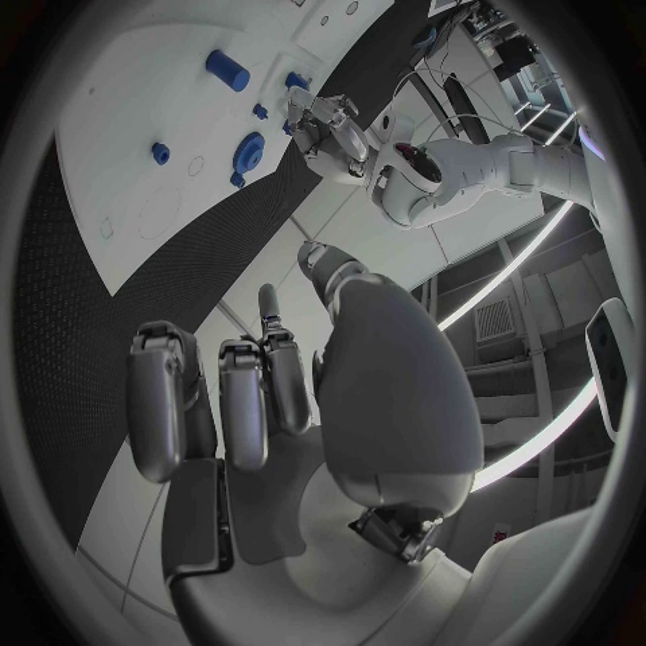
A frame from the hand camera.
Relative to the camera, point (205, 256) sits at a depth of 38.5 cm.
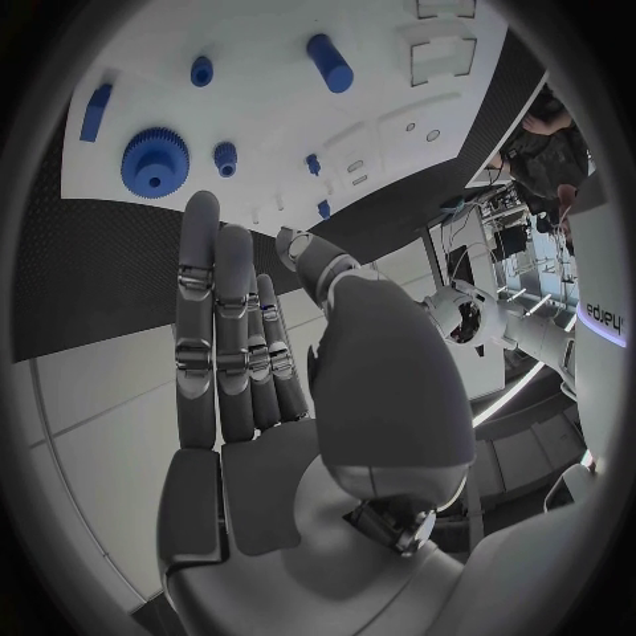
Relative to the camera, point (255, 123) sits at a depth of 11.9 cm.
